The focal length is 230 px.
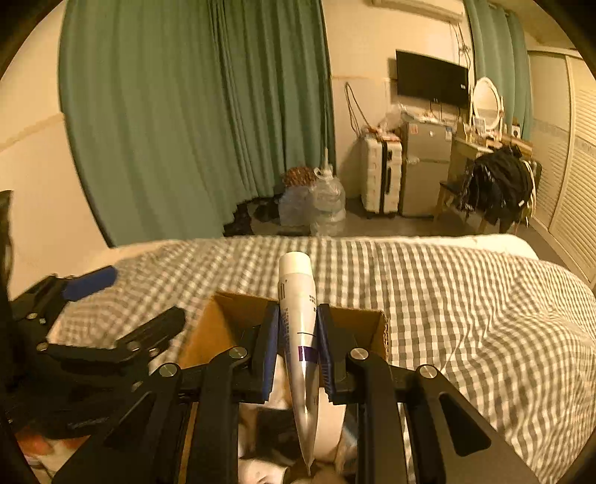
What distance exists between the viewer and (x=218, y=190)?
169.6 centimetres

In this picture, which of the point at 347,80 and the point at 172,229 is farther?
the point at 347,80

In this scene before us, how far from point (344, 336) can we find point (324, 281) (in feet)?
0.882

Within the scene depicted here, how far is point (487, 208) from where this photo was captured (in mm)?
899

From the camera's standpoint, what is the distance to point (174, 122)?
103.0 centimetres

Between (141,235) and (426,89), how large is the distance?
2305 millimetres

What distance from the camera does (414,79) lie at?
135.0 cm

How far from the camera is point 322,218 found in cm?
159.1

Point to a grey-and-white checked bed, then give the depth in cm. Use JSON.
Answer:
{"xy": [466, 317], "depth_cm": 26.3}

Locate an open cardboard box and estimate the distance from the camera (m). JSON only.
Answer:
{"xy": [231, 309], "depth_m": 0.254}

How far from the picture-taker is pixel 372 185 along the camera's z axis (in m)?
1.634

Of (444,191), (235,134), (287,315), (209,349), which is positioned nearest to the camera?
(287,315)

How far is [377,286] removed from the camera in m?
0.334

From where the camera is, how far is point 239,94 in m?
1.665

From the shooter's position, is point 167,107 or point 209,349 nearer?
point 209,349

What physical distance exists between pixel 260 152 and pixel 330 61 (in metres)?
1.085

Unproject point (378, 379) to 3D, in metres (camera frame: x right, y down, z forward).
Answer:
(0.026, 0.042, 0.061)

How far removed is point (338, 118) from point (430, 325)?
1.929 meters

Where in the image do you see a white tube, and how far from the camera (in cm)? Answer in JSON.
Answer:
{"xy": [297, 298], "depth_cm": 11.2}

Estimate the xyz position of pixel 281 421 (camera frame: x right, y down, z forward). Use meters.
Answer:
(-0.015, 0.159, 0.168)
